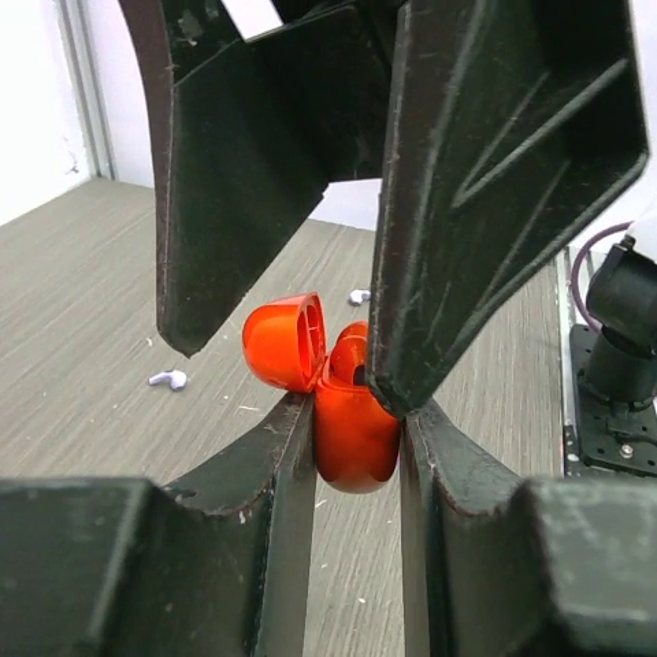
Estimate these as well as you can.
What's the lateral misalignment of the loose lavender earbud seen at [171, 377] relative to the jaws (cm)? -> 16.5 cm to the left
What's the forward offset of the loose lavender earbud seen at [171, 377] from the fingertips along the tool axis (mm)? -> 184 mm
